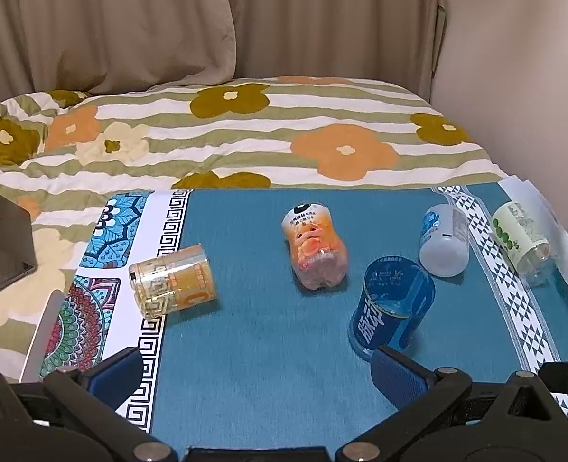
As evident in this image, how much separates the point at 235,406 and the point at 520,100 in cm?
118.8

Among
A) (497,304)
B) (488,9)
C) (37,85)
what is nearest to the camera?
(497,304)

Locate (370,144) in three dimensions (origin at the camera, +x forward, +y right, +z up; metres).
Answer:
(0.963, 0.246, 0.246)

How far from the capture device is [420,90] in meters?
1.430

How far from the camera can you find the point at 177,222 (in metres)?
0.454

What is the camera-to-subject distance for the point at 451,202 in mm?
504

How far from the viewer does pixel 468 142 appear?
3.186 ft

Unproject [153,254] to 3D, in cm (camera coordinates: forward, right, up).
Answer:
(41.2, -15.9, -2.7)

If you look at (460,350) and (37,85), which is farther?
(37,85)

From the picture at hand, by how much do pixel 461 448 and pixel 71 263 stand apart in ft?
2.452

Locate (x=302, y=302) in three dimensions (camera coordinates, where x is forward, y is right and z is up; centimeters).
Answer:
(36.8, 1.9, -7.5)

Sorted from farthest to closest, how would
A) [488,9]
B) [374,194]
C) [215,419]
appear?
[488,9] > [374,194] > [215,419]

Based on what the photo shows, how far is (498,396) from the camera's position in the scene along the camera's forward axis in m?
0.075

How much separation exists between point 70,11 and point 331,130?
45.83 inches

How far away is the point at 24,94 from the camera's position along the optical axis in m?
1.186

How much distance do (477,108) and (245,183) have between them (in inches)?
37.63

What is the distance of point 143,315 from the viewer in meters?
0.321

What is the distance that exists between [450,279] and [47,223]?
0.859 m

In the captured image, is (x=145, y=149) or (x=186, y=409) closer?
(x=186, y=409)

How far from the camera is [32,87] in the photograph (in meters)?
1.203

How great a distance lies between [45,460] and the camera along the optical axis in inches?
1.71

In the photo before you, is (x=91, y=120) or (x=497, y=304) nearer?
(x=497, y=304)

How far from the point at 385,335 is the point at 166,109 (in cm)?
105.9
